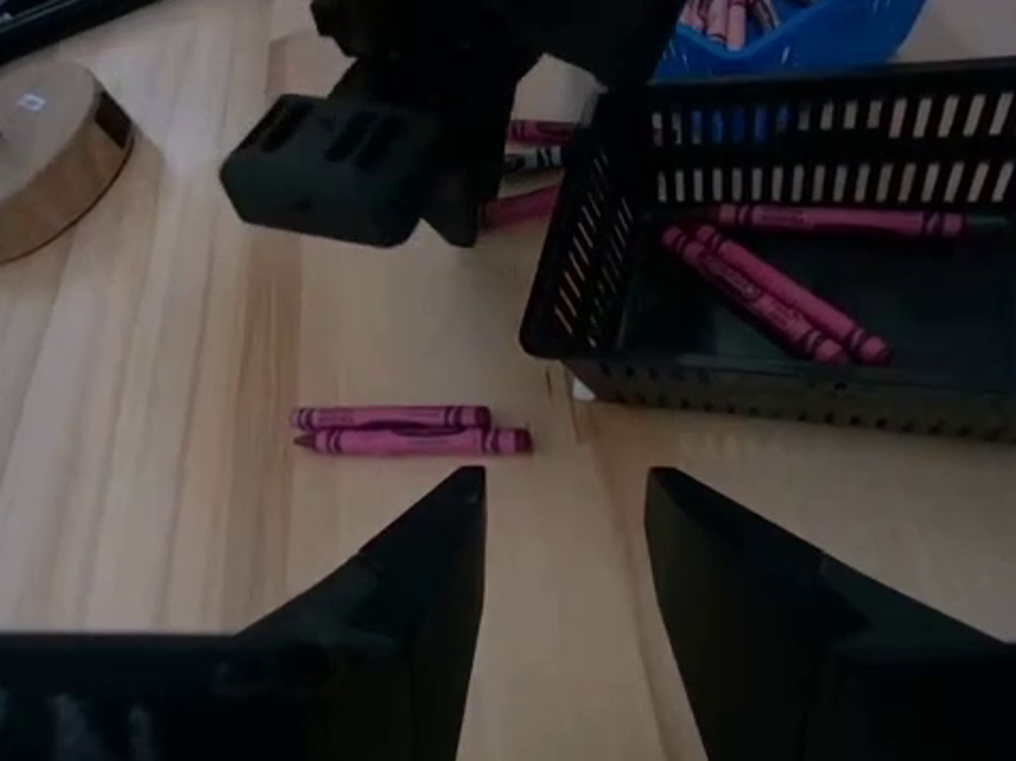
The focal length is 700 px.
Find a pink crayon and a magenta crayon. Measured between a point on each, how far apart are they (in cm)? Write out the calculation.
Pink crayon: pixel (473, 441), depth: about 24.1 cm
Magenta crayon: pixel (820, 313), depth: about 22.7 cm
Offset in the image plane: about 12.3 cm
Depth offset = 24.1 - 22.7 = 1.4 cm
Total distance = sqrt(offset in the image plane^2 + depth offset^2) = sqrt(12.3^2 + 1.4^2) = 12.4 cm
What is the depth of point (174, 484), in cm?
27.4
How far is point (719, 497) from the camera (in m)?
0.094
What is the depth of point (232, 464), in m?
0.271
